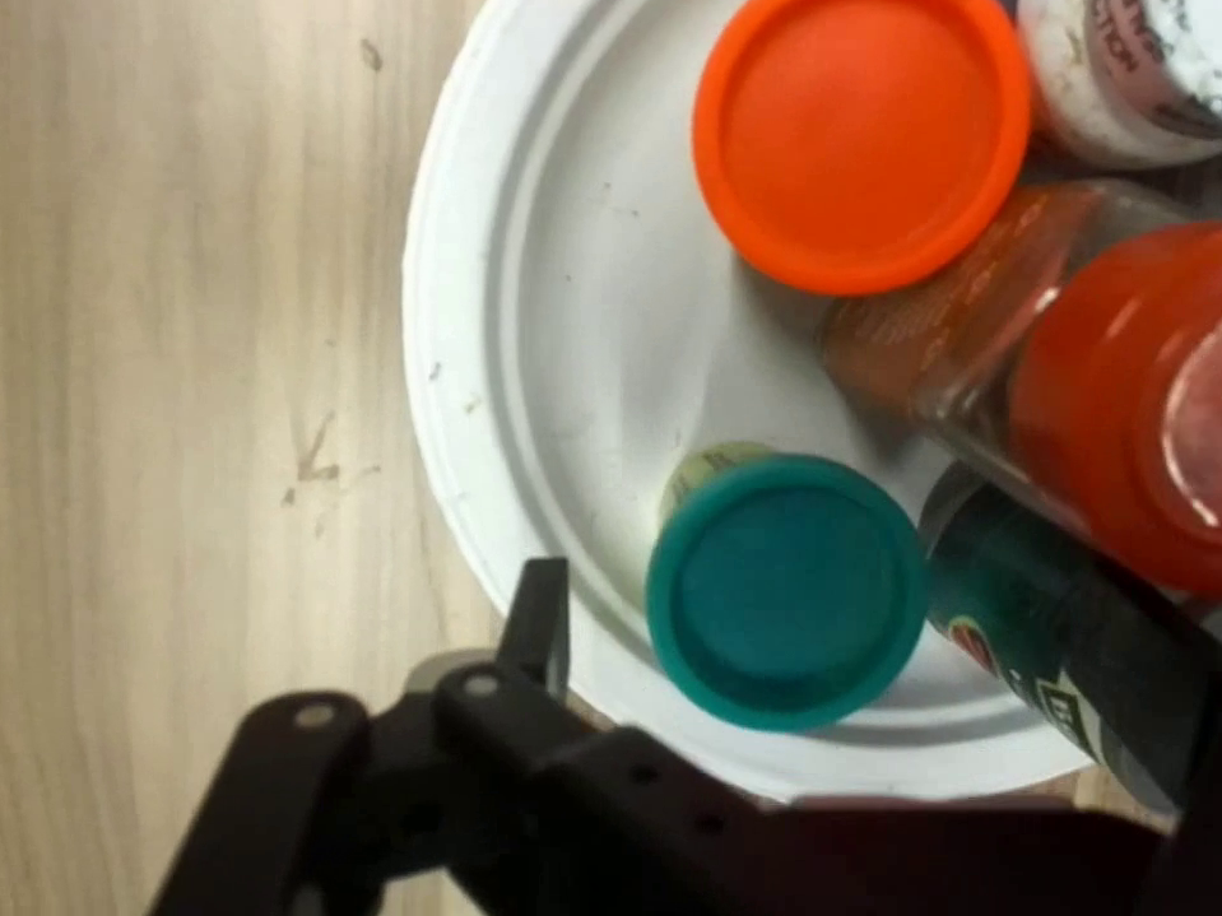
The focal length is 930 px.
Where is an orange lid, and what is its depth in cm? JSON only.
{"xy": [860, 111], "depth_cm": 14.4}
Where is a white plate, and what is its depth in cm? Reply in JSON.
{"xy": [611, 353], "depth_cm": 20.4}
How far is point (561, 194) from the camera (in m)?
0.191
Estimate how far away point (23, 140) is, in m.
0.190
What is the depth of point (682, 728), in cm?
20.9
